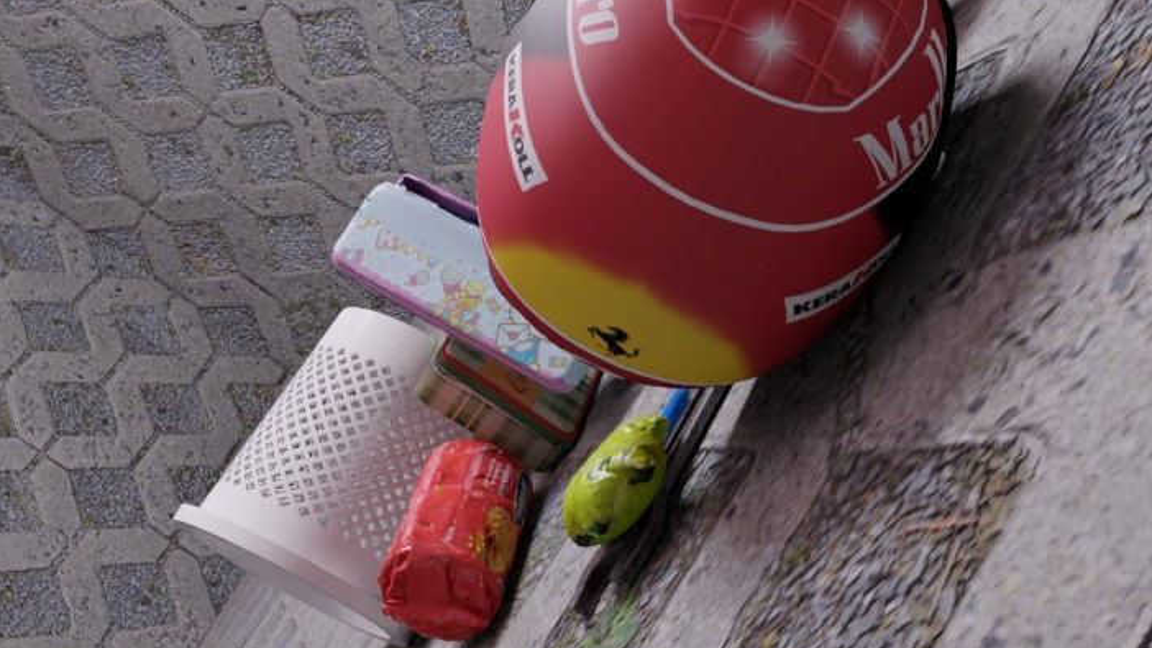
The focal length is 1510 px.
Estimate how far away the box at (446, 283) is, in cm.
103.8
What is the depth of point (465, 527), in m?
0.930
